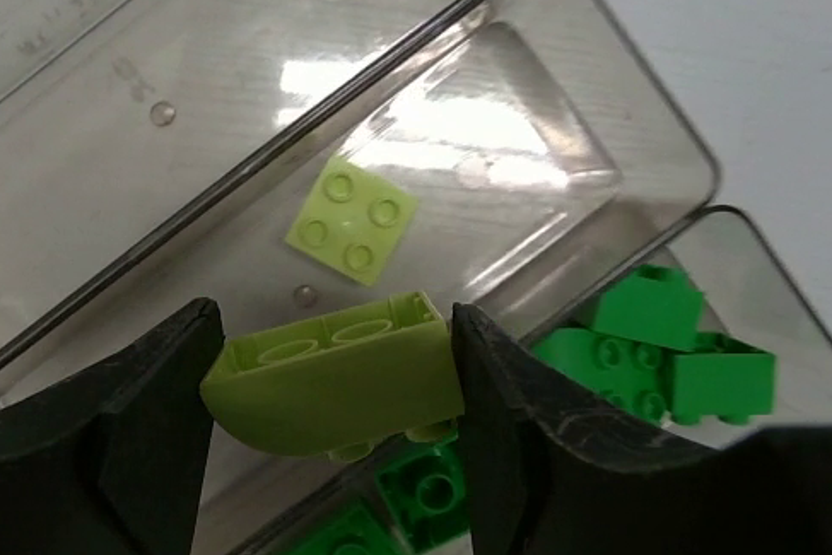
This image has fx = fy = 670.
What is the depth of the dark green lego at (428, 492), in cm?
22.1
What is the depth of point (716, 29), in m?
0.229
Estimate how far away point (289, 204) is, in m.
0.230
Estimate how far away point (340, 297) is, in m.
0.232
